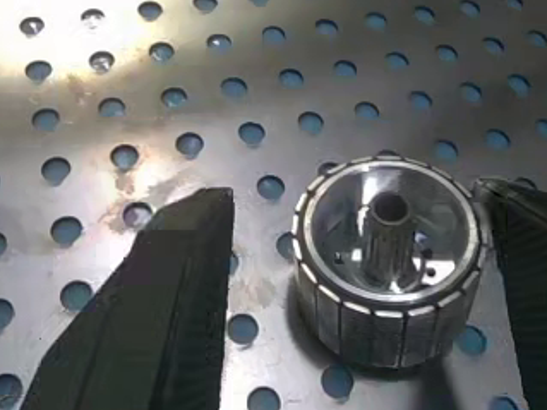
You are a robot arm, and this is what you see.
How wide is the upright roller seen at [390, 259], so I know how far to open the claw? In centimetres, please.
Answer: 3 centimetres
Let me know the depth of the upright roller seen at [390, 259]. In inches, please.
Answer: 5 inches
